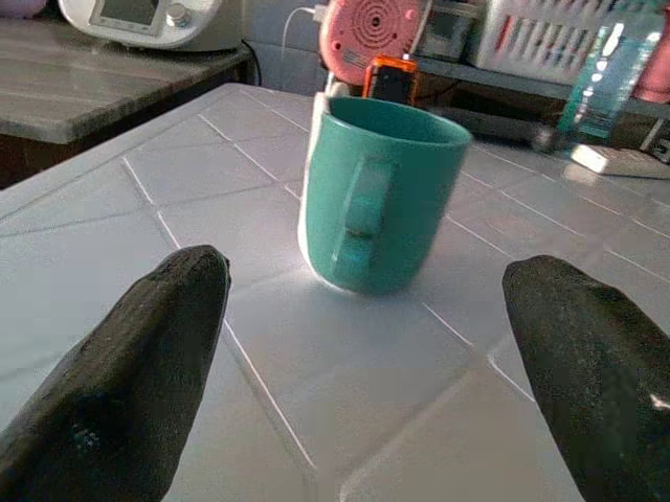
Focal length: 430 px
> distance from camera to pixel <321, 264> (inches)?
Approximately 9.1 inches
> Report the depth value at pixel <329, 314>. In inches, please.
Approximately 8.8 inches
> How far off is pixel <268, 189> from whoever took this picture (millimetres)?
Approximately 348 millimetres
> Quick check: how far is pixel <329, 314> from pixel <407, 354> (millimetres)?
Approximately 45 millimetres
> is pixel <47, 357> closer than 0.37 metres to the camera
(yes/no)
Yes
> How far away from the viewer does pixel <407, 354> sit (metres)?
Approximately 0.208 metres
